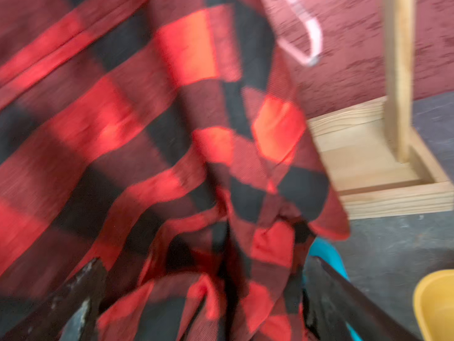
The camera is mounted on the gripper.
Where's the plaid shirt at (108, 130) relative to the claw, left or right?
I'd say left.
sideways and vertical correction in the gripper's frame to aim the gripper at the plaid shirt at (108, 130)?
Move 0.063 m left and 0.038 m up.
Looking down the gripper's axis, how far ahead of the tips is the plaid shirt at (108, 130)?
0.064 m.
